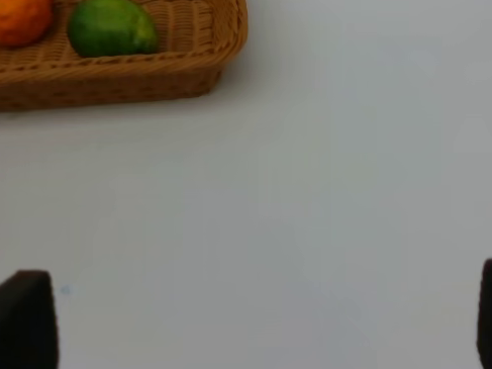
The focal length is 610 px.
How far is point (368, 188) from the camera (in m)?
0.49
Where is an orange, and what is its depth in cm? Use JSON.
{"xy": [10, 5], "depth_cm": 57.8}
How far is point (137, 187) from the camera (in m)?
0.50
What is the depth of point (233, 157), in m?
0.52
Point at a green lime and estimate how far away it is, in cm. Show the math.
Pixel: (109, 24)
Opposite edges: (67, 27), (153, 21)
Size in the image = sqrt((153 - 67)**2 + (27 - 21)**2) = 86 px
Real size ~ 7.7 cm
Depth = focal length * real size / size in the image = 610 * 7.7 / 86 = 54.6 cm
